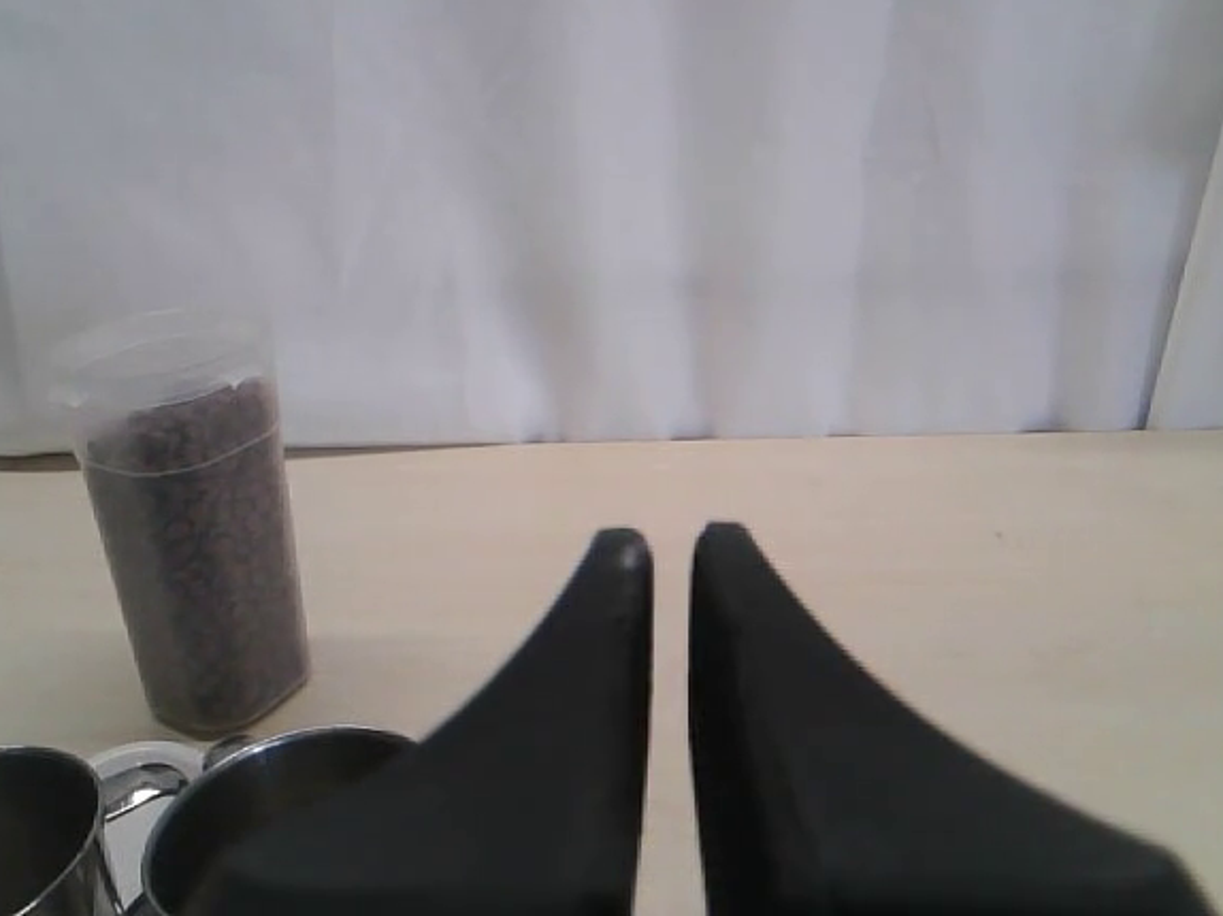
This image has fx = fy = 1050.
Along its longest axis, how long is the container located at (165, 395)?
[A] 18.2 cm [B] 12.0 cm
[A] 18.2 cm
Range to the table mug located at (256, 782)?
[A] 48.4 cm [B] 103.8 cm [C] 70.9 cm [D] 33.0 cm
[D] 33.0 cm
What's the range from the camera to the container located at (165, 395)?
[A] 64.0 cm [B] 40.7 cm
[B] 40.7 cm
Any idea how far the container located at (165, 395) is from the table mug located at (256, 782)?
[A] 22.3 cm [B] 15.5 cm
[B] 15.5 cm
